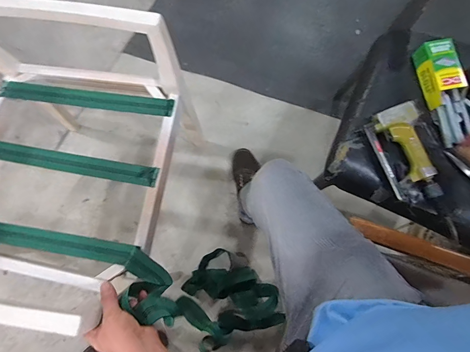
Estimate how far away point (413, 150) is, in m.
0.63
